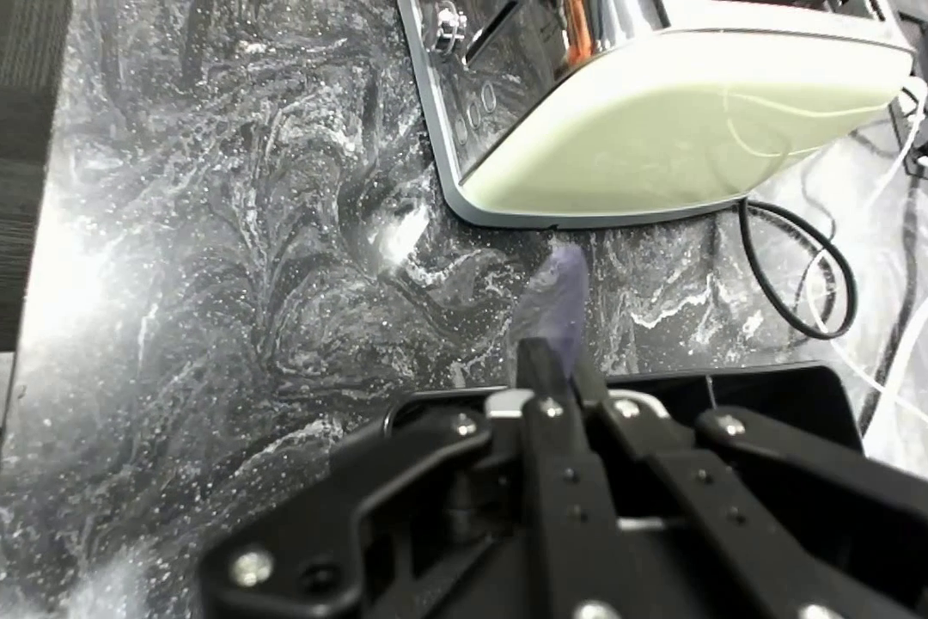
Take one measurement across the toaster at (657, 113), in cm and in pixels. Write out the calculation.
Actual size ~ 28.1 cm
Edges: (424, 113), (876, 113)
Size in pixels = 876 - 424 = 452 px
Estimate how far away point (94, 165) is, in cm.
33.3
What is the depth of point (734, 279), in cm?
50.7
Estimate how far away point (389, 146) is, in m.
0.414
